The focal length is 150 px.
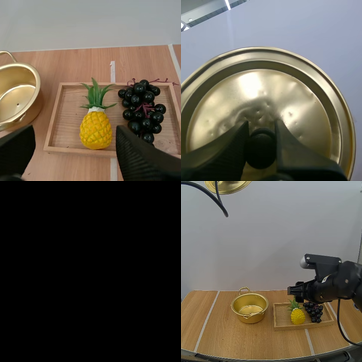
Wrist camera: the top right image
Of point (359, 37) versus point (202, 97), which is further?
point (359, 37)

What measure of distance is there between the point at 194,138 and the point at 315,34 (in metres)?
0.339

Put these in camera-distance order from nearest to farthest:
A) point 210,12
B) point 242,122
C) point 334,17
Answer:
point 242,122
point 334,17
point 210,12

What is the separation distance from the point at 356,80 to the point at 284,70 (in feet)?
1.040

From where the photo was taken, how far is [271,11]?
0.355 m

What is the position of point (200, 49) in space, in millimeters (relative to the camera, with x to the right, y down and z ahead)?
(-177, -101, 368)

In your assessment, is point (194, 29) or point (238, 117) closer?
point (238, 117)

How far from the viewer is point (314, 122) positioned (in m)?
0.137

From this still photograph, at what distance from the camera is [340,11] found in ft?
1.157

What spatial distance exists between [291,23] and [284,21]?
0.74 inches

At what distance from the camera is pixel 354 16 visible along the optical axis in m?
0.354

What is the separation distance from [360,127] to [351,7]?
1.050ft

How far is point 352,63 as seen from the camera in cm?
36.7

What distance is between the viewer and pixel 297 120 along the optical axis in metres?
0.137

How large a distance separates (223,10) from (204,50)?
0.438ft

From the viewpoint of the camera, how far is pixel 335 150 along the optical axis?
0.133 meters

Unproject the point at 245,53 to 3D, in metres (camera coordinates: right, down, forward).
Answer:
(-0.024, -0.035, 0.138)

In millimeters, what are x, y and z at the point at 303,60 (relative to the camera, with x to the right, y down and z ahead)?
(30, -28, 136)

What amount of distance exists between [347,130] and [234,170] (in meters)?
0.101

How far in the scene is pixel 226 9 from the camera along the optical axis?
0.411 metres

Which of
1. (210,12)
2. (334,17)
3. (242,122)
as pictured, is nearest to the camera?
(242,122)

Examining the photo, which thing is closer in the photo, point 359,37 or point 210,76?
point 210,76

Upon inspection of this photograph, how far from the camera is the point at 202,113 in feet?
0.458
